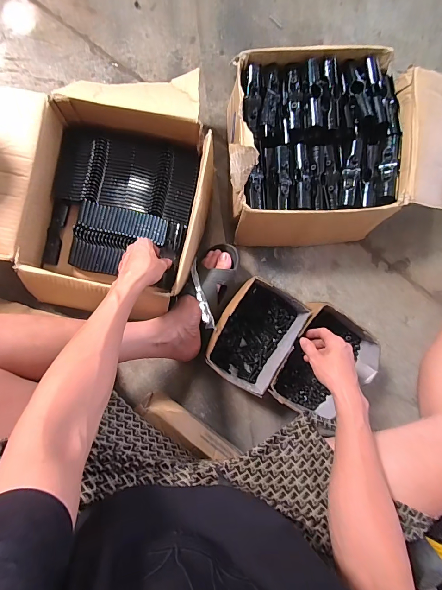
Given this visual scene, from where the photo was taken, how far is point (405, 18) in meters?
0.758

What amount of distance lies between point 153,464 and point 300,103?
0.677m

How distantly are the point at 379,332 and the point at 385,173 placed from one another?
0.338 metres

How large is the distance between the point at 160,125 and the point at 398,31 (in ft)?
2.057

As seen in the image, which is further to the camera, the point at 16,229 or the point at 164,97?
the point at 164,97

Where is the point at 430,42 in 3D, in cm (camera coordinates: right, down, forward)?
(48.2, -58.2, 75.7)

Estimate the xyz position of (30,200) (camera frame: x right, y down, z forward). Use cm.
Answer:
(-33.5, -16.5, 53.9)

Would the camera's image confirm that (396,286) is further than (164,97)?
Yes

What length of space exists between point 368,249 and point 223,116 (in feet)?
1.452

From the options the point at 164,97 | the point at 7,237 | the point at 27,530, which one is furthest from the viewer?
the point at 164,97

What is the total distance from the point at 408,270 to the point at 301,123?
407 mm

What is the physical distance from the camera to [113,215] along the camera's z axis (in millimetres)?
614

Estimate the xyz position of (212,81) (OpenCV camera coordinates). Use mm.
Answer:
(-22, -481, 714)

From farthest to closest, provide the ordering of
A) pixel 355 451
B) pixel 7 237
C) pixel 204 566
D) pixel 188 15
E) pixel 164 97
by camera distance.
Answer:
pixel 188 15 → pixel 164 97 → pixel 7 237 → pixel 355 451 → pixel 204 566

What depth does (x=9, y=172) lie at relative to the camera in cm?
52.7

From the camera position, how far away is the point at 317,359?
55.0cm

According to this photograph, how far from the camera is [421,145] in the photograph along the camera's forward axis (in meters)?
0.614

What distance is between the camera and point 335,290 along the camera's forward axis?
2.382 ft

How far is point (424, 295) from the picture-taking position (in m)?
0.756

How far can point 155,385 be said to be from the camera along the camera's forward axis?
2.229 feet

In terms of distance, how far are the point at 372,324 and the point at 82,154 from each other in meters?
0.706

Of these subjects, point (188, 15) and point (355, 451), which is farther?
point (188, 15)

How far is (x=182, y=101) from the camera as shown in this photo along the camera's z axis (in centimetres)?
59.2
